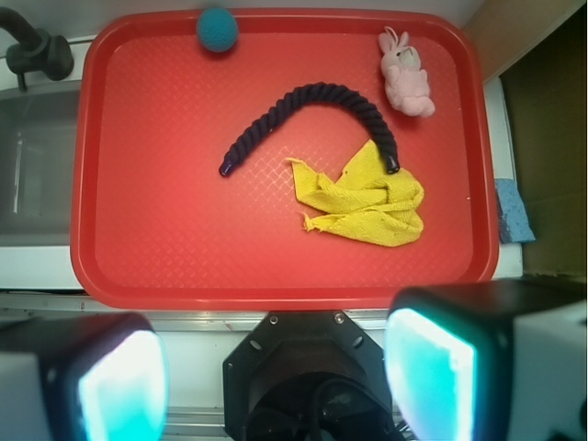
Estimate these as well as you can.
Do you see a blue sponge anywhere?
yes
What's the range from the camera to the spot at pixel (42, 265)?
0.295 m
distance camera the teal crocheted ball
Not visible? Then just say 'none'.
0.286 m
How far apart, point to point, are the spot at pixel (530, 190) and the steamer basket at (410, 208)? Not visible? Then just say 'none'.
none
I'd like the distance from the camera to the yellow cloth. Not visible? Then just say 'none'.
0.274 m
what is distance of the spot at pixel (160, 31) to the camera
0.311 m
